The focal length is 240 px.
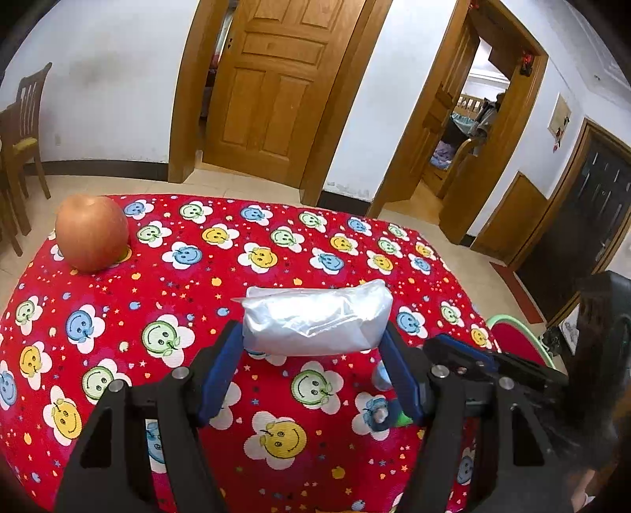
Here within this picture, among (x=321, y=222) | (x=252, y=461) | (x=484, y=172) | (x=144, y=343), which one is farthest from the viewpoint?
(x=484, y=172)

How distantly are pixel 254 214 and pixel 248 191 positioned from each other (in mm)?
1278

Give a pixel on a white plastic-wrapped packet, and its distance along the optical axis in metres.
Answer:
[316, 316], 0.102 metres

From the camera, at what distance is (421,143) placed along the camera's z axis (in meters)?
1.708

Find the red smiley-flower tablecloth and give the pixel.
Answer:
(237,276)

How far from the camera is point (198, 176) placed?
1.424 metres

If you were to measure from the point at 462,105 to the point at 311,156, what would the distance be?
321.3 cm

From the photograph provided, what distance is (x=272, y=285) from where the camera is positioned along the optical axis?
0.209 metres

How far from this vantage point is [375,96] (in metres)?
1.083

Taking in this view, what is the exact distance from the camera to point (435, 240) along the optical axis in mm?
1776

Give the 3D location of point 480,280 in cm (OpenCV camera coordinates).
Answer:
(130.6, 15.0, 155.5)

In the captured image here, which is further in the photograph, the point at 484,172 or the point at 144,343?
the point at 484,172

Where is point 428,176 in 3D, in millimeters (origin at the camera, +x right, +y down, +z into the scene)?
(1649, -1207, 3023)

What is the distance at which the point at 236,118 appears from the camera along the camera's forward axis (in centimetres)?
138.2

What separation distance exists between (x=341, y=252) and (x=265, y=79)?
150.7 cm

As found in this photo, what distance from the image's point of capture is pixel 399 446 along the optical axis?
127mm

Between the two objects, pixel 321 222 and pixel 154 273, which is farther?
pixel 321 222

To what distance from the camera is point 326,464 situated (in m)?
0.109

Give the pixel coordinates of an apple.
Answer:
(92, 233)

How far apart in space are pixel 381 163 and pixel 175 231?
4.611ft
